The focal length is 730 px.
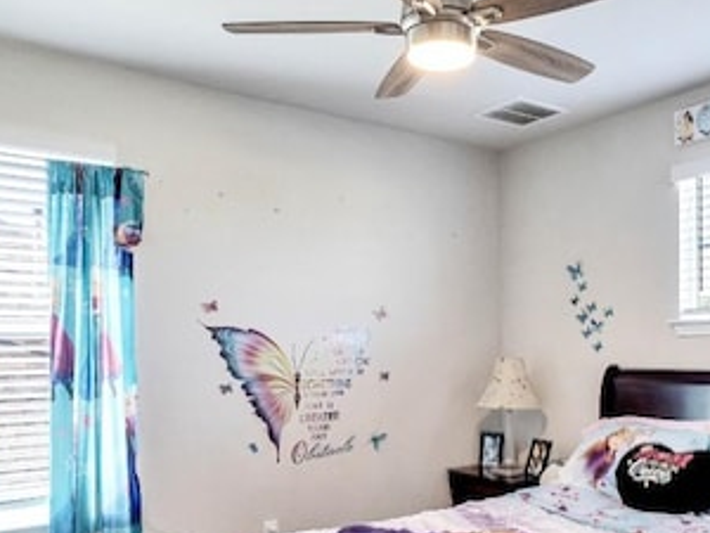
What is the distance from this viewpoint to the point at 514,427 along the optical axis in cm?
444

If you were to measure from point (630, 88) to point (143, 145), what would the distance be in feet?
7.65

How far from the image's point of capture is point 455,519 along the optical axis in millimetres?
2864

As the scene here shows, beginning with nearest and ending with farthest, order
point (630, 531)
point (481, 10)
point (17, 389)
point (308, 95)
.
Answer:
point (481, 10)
point (630, 531)
point (17, 389)
point (308, 95)

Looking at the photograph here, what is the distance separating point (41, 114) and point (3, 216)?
458 millimetres

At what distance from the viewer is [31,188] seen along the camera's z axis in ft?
11.1

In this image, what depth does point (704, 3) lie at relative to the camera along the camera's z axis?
8.78ft

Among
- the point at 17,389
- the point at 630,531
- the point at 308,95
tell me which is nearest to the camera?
the point at 630,531

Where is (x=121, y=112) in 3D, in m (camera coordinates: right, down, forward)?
(-1.02, -0.67, 3.58)

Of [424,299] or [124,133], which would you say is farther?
[424,299]

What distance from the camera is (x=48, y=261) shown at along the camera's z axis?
333 centimetres

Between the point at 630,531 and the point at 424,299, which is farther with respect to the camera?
the point at 424,299

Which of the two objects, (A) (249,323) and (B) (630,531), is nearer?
(B) (630,531)

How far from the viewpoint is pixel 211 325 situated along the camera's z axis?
12.1 ft

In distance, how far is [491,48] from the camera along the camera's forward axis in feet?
7.52

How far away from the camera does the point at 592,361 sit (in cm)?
395

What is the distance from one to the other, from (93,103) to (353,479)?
2.24 meters

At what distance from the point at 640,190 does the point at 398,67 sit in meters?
1.90

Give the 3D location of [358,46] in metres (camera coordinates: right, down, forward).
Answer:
(0.04, -0.91, 3.23)

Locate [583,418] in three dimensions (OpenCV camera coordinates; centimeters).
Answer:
(132, 87, 398)

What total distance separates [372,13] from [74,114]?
4.65 feet

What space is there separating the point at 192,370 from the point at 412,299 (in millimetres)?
1362

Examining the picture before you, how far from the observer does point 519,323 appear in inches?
178
